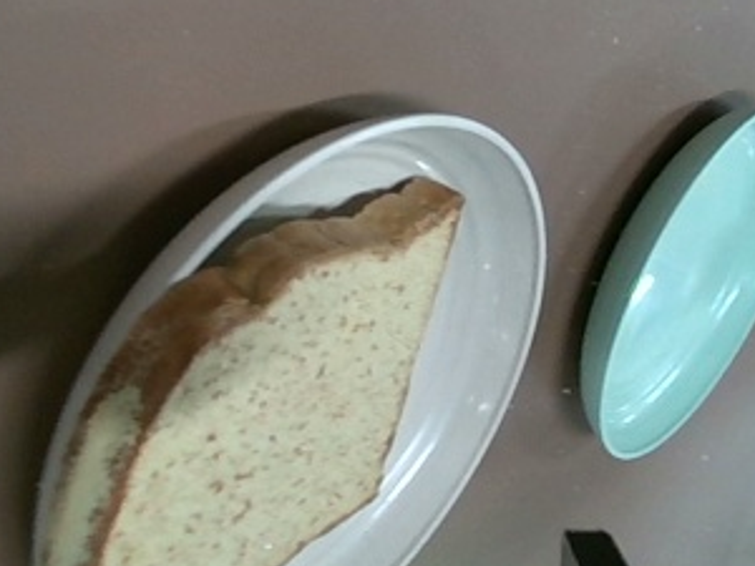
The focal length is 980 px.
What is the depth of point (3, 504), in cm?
25.0
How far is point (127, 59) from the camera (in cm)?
22.3
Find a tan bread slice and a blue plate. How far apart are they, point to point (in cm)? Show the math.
Tan bread slice: at (237, 428), depth: about 23.3 cm
Blue plate: at (695, 260), depth: about 53.8 cm
Difference in the image plane: about 22.2 cm
Depth difference = 53.8 - 23.3 = 30.5 cm
Straight-line distance = sqrt(difference in the image plane^2 + depth difference^2) = sqrt(22.2^2 + 30.5^2) = 37.7 cm
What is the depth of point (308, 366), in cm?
24.6
